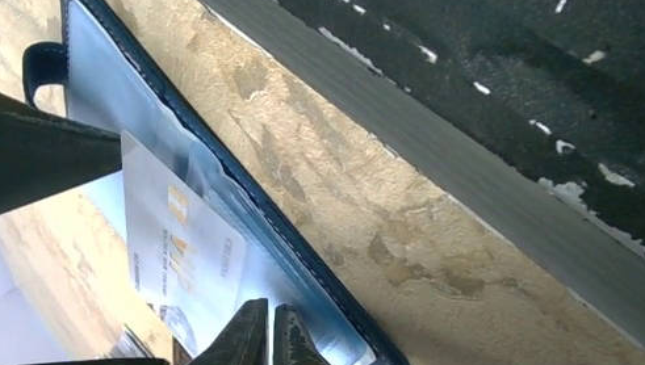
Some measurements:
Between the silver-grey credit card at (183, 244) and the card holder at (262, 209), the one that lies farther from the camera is the silver-grey credit card.
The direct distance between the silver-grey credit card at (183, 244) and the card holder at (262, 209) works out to 0.047 metres.
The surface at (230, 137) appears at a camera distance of 0.149 metres.
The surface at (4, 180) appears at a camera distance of 0.186 metres.
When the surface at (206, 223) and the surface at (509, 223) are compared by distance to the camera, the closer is the surface at (509, 223).
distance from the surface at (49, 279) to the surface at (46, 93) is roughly 0.335 metres
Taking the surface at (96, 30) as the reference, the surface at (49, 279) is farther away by 0.353 metres.
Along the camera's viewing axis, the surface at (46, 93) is 0.251 metres out.
